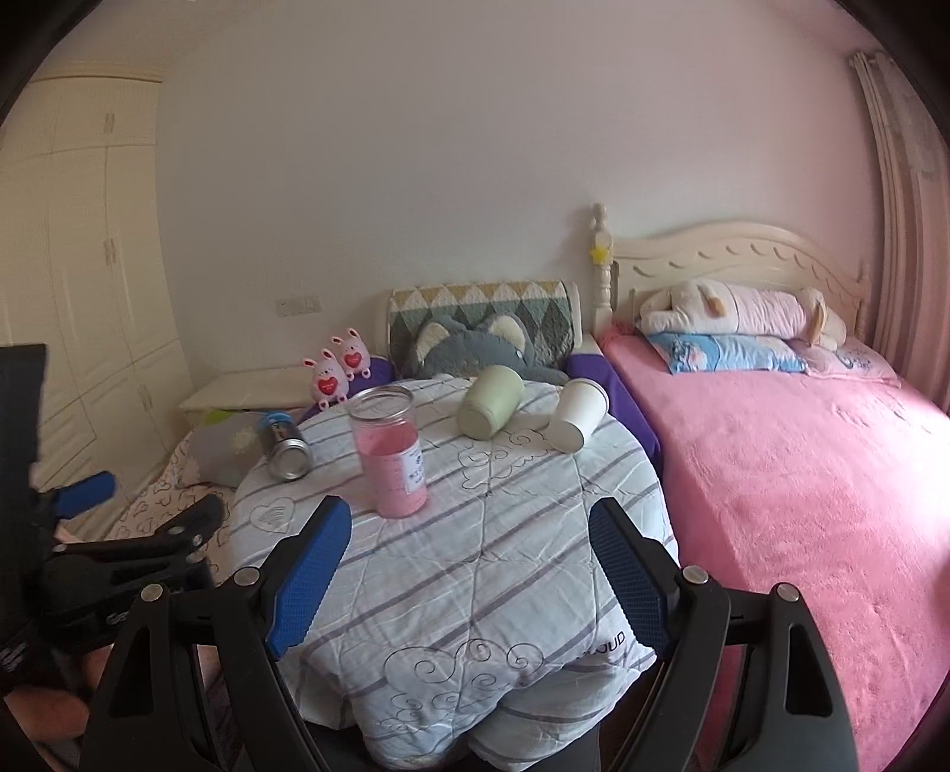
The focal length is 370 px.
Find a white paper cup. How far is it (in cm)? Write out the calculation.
Location: (585, 403)
Opposite edges: (557, 406), (597, 426)
Apparent size = √((597 - 557)² + (426 - 406)²) = 45 px
Real size ≈ 6.1 cm
Depth = focal length · real size / apparent size = 370 · 6.1 / 45 = 50.2 cm
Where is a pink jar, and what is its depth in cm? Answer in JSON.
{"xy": [380, 414], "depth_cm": 34.4}
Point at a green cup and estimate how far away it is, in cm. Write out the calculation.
Location: (496, 392)
Opposite edges: (467, 435), (513, 370)
Apparent size = √((513 - 467)² + (435 - 370)²) = 80 px
Real size ≈ 12.4 cm
Depth = focal length · real size / apparent size = 370 · 12.4 / 80 = 57.4 cm
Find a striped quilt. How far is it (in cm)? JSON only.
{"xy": [469, 623], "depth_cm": 26.6}
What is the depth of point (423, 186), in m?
1.267
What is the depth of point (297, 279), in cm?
149.7
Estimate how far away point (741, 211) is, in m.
1.099
